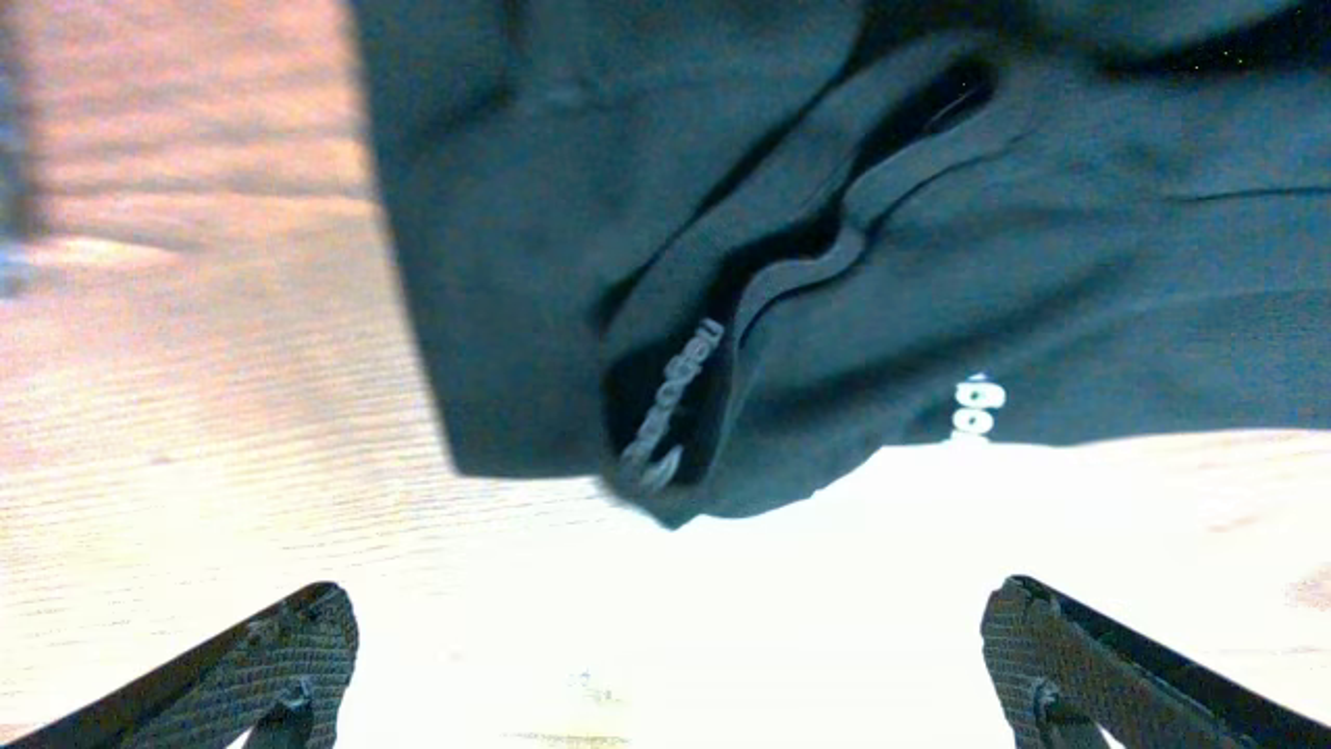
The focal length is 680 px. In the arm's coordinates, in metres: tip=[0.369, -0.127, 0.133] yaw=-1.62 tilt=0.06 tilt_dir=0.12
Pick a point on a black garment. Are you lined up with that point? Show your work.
Black garment: pixel (853, 227)
Spot straight below the gripper: (672, 311)
Error right in the picture ≈ 0.056 m
Error up in the picture ≈ 0.029 m
Picture right, in the arm's axes = (cos(yaw), sin(yaw)) = (cos(-1.62), sin(-1.62)) = (-0.049, -0.999)
Picture up, in the arm's axes = (-sin(yaw), cos(yaw)) = (0.999, -0.049)
Move = error right · picture right + error up · picture up = 0.056 · (-0.049, -0.999) + 0.029 · (0.999, -0.049) = (0.026, -0.057) m
Goal = tip + move = (0.369, -0.127) + (0.026, -0.057) = (0.395, -0.184) m
Distance to move = √(0.026² + (-0.057)²) = 0.063 m
Lined up (within 0.02 m)? 0.063 ≥ 0.02, so no
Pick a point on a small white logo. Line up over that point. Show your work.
Small white logo: pixel (982, 396)
Spot straight below the gripper: (672, 311)
Error right in the picture ≈ 0.109 m
Error up in the picture ≈ -0.029 m
Picture right, in the arm's axes = (cos(yaw), sin(yaw)) = (cos(-1.62), sin(-1.62)) = (-0.049, -0.999)
Picture up, in the arm's axes = (-sin(yaw), cos(yaw)) = (0.999, -0.049)
Move = error right · picture right + error up · picture up = 0.109 · (-0.049, -0.999) + (-0.029) · (0.999, -0.049) = (-0.034, -0.107) m
Goal = tip + move = (0.369, -0.127) + (-0.034, -0.107) = (0.335, -0.234) m
Distance to move = √((-0.034)² + (-0.107)²) = 0.112 m
Lined up before moving (within 0.02 m)? 0.112 ≥ 0.02, so no
